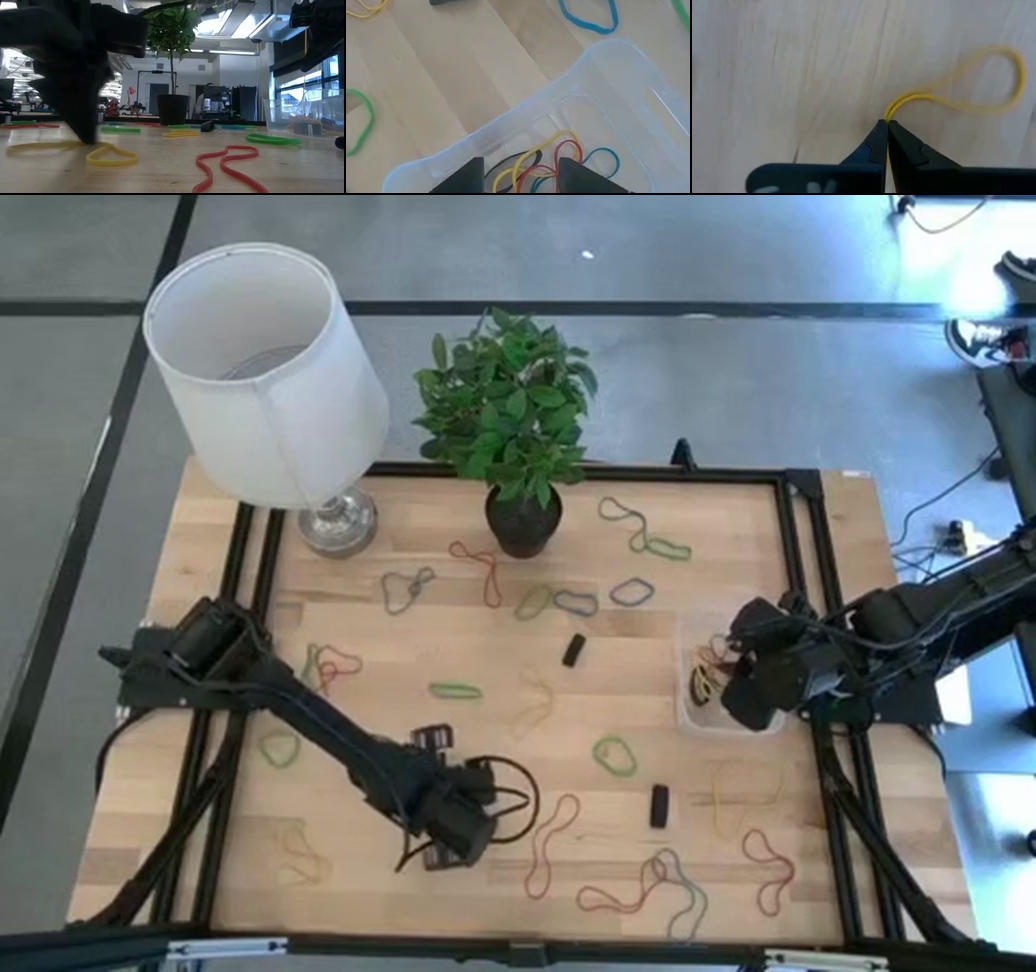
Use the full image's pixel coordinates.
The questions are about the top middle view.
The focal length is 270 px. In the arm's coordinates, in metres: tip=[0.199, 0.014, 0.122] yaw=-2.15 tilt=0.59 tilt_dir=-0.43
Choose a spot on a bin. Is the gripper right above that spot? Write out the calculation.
Bin: at (640, 124)
Spot straight below the gripper: (519, 183)
Error right in the image ≈ 0.111 m
Error up in the image ≈ 0.053 m
Image right, in the arm's axes = (cos(yaw), sin(yaw)) = (cos(-2.15), sin(-2.15)) = (-0.547, -0.837)
Image up, in the arm's axes = (-sin(yaw), cos(yaw)) = (0.837, -0.547)
Move = error right × image right + error up × image up = 0.111 × (-0.547, -0.837) + 0.053 × (0.837, -0.547) = (-0.016, -0.122) m
New position = tip + move = (0.199, 0.014) + (-0.016, -0.122) = (0.183, -0.108) m
Length of the move = √((-0.016)² + (-0.122)²) = 0.123 m
Lined up (within 0.02 m)? 0.123 ≥ 0.02, so no
